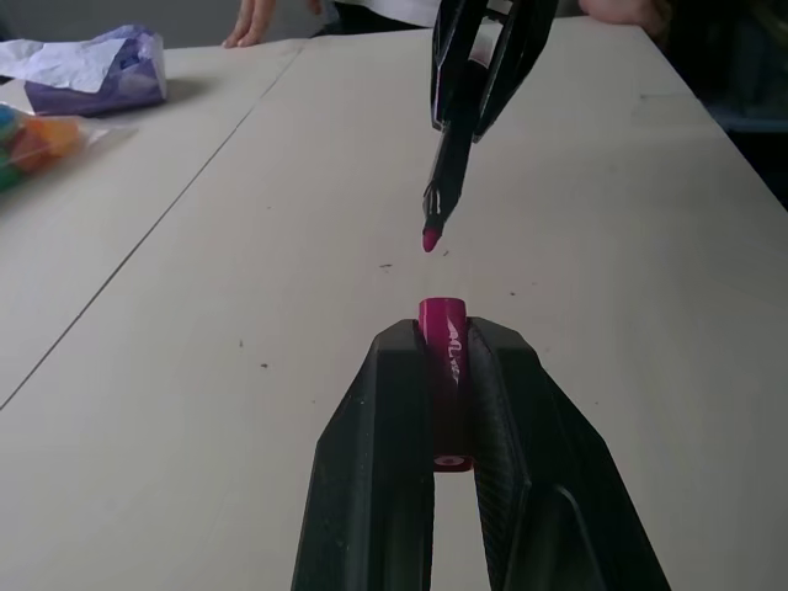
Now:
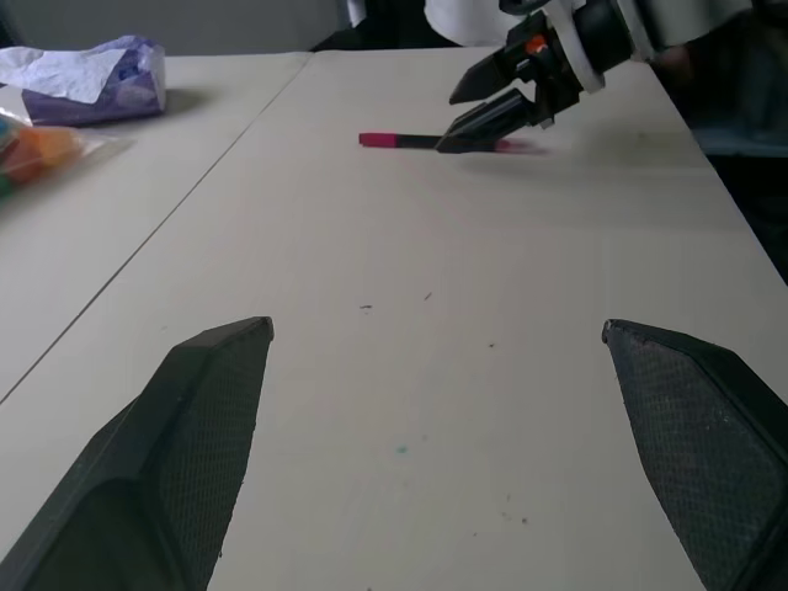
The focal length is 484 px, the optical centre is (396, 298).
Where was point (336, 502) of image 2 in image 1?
hidden
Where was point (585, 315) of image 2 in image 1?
[601, 264]
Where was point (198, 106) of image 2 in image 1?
[199, 94]
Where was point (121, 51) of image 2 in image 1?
[121, 40]
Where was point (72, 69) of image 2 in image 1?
[73, 60]
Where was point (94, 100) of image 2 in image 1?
[96, 89]
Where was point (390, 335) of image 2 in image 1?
[410, 291]
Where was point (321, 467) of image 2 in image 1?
hidden
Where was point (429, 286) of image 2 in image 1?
[444, 245]
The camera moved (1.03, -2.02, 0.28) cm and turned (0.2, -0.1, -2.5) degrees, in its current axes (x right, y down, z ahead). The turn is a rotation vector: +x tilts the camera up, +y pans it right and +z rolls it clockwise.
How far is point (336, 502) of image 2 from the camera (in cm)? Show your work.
In image 1: hidden, so can't triangulate
Estimated depth ≈ 17.3 cm
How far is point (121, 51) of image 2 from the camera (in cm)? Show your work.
In image 1: (121, 40)
Lens distortion: small
Corrected for the turn = (121, 40) rotated by (-0.2, 0.1, 2.5) degrees = (134, 31)
Disparity in y = 31 - 51 = -20 px
Pixels from centre = 31 - 298 = -267 px
Depth = (focal length * move down - pixels from centre * move ahead) / disparity = (484 * (-2.02) - (-267) * 0.28) / (-20) = (-977.68 - (-74.76)) / (-20) = -902.92 / (-20) = 45.1 cm
